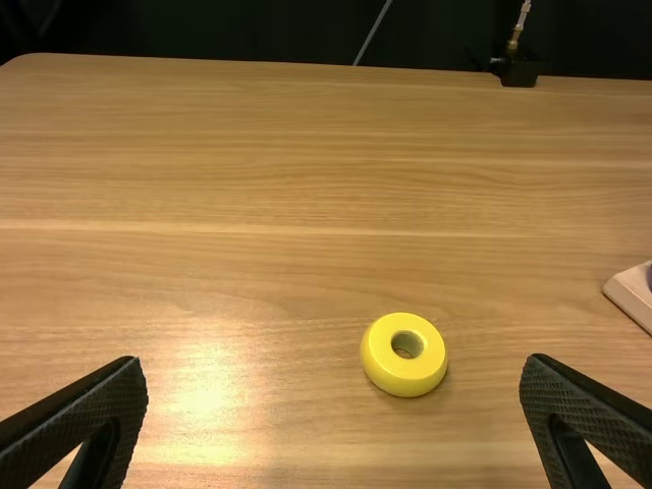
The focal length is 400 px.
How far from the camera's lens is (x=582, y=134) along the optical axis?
452 millimetres

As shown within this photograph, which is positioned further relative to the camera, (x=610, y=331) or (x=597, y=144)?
(x=597, y=144)

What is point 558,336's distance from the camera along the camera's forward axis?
0.824 feet

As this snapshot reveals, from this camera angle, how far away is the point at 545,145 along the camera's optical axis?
43.0 cm

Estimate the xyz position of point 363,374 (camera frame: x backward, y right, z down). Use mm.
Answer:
(-226, 19, 75)

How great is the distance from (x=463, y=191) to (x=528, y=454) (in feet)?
0.736

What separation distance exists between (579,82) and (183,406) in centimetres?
65.3

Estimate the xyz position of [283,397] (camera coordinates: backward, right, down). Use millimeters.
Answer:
(-213, -25, 83)

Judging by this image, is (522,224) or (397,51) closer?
(522,224)

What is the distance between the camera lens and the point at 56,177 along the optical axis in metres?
0.345

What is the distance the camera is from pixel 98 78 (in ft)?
1.630

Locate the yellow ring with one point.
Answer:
[405, 355]

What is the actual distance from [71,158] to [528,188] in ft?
1.395

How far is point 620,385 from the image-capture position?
8.99 inches

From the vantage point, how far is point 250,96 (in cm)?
48.0

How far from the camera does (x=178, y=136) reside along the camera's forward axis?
1.331ft

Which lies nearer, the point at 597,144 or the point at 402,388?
the point at 402,388

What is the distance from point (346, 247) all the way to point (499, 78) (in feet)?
1.373
